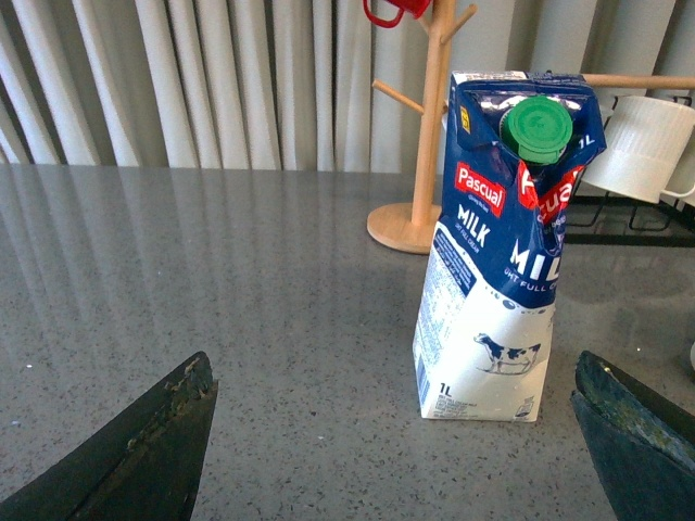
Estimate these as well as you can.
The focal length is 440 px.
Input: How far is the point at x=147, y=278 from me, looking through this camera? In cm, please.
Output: Depth: 42.2cm.
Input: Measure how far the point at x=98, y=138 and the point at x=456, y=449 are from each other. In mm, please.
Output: About 748mm, straight-line.
